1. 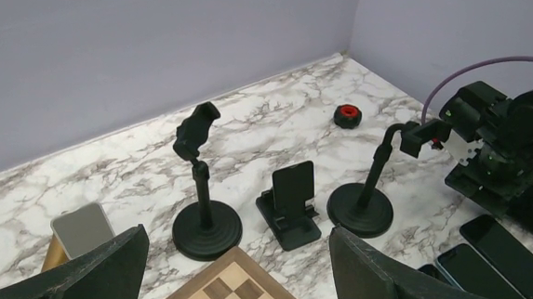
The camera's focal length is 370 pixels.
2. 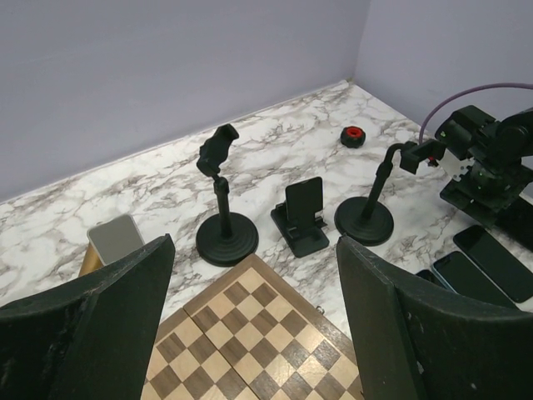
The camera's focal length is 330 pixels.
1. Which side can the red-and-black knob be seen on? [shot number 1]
right
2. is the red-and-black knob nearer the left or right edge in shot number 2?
right
